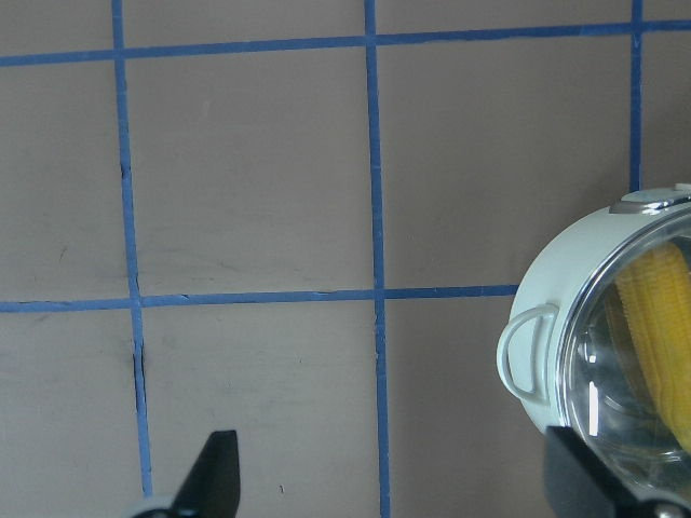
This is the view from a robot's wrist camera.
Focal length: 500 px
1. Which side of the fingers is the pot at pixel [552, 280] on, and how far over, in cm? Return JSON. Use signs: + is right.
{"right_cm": 14.5}
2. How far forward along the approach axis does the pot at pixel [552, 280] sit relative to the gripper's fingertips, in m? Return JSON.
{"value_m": 0.229}
